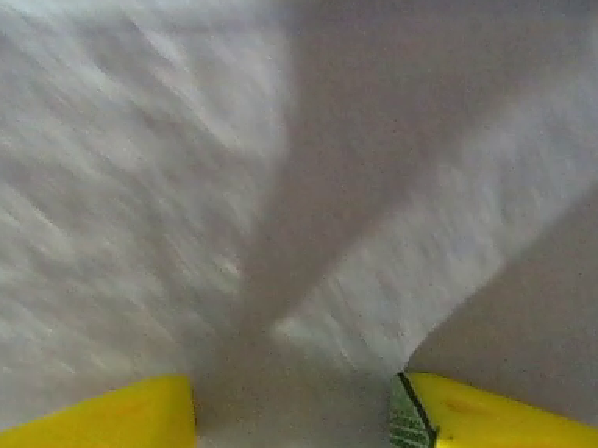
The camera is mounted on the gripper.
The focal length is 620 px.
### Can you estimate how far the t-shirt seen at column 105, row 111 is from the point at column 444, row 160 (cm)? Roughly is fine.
~5 cm

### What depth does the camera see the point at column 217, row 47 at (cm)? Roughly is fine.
~8 cm

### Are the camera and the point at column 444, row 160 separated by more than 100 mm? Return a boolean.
False

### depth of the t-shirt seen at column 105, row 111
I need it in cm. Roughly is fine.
~9 cm

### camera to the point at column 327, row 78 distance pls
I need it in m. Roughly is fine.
~0.08 m

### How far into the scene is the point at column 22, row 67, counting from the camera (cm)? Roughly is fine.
~9 cm

